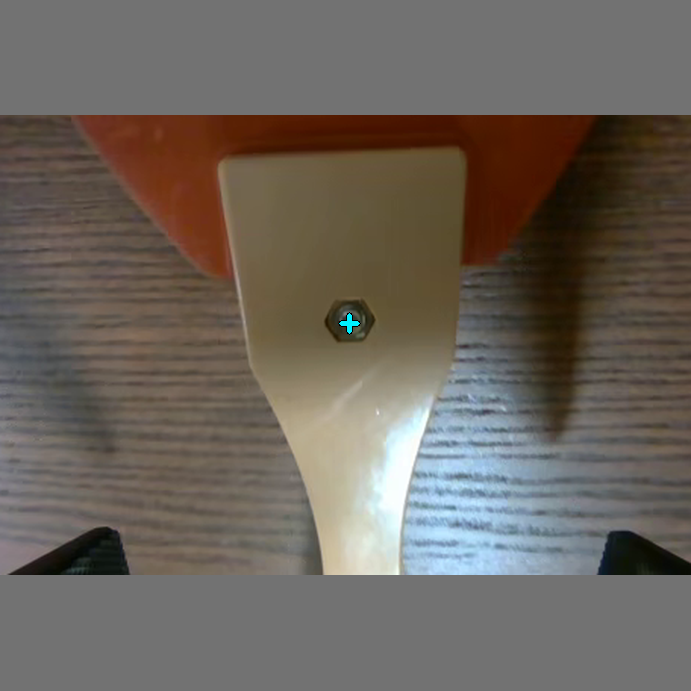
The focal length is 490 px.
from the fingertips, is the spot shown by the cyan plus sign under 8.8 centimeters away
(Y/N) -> Y.
